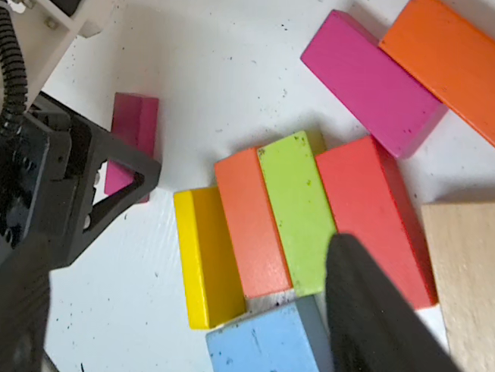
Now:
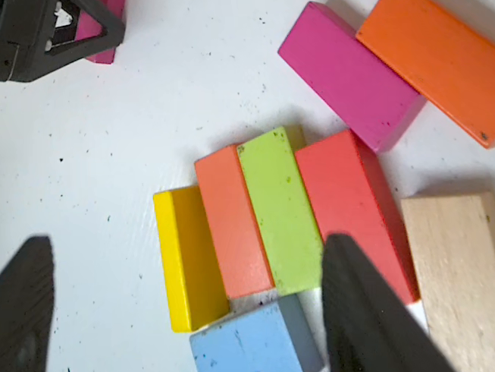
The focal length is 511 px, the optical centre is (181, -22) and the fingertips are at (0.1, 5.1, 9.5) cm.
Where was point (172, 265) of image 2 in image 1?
[190, 263]
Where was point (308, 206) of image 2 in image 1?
[328, 210]
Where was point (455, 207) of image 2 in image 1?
[474, 214]
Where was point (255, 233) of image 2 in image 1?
[274, 234]
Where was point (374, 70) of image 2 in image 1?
[396, 79]
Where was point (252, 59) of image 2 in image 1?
[274, 64]
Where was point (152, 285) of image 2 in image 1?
[168, 283]
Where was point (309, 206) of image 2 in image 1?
[329, 209]
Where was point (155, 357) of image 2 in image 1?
[170, 355]
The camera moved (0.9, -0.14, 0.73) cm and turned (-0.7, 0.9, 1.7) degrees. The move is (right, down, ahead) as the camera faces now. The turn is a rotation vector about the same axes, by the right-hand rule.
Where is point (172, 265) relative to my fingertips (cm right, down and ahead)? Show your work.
In image 1: (190, 263)
Lens distortion: small
With the camera's turn undone = (190, 263) rotated by (0.7, -0.9, -1.7) degrees = (190, 255)
Shift in x = 190 - 172 = 18 px
Pixels from centre = 190 - 181 = 9 px
Depth = (focal length · move right - pixels from centre · move ahead) / shift = (511 · 0.9 - 9 · 0.73) / 18 = (459.9 - 6.57) / 18 = 453.33 / 18 = 25.2 cm
Right of the camera ≈ -0.5 cm
Down from the camera ≈ 13.2 cm
Offset = (right, down, depth) - fingertips = (-0.5, 13.2, 25.2) - (0.1, 5.1, 9.5) = (-0.6, 8.1, 15.7) cm
Between the fingers? no
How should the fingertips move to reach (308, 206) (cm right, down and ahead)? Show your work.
In image 1: (328, 210)
Lens distortion: small
With the camera's turn undone = (328, 210) rotated by (0.7, -0.9, -1.7) degrees = (325, 197)
Shift in x = 325 - 308 = 17 px
Pixels from centre = 325 - 181 = 144 px
Depth = (focal length · move right - pixels from centre · move ahead) / shift = (511 · 0.9 - 144 · 0.73) / 17 = (459.9 - 105.12) / 17 = 354.78 / 17 = 20.9 cm
Right of the camera ≈ 5.2 cm
Down from the camera ≈ 8.7 cm
Offset = (right, down, depth) - fingertips = (5.2, 8.7, 20.9) - (0.1, 5.1, 9.5) = (5.1, 3.6, 11.4) cm
Between the fingers? no
